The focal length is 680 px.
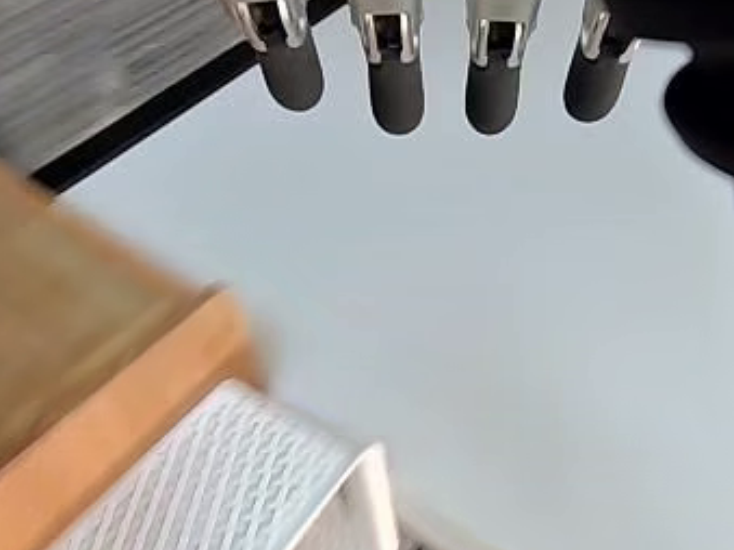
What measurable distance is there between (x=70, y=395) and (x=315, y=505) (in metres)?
0.173

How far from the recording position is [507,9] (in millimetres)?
153

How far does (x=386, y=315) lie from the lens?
0.691 metres

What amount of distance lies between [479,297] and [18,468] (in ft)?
1.306

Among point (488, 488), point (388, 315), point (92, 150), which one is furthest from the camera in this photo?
point (92, 150)

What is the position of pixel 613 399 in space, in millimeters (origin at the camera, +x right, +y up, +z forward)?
(222, -114, 586)

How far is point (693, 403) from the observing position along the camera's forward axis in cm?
57.1

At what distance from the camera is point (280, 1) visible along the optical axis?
0.147 meters

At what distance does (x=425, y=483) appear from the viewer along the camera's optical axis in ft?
1.904

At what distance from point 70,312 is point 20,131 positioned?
15.44 inches

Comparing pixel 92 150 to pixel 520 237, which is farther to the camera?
pixel 92 150

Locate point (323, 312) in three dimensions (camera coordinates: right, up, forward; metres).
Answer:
(-0.041, -0.038, 0.704)

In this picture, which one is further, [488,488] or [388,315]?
[388,315]

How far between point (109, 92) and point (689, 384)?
2.431ft

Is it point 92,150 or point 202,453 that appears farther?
point 92,150

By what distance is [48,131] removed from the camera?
0.855 metres

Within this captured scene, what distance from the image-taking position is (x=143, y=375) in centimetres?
49.3

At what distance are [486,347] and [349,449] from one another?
0.212 metres

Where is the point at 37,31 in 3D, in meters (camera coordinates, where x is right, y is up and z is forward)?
(-0.343, 0.261, 0.800)

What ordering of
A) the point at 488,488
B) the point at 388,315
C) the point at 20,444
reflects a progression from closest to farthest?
the point at 20,444 < the point at 488,488 < the point at 388,315

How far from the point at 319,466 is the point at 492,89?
353 millimetres

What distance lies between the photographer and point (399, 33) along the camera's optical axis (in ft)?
0.538

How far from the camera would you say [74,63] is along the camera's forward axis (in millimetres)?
843
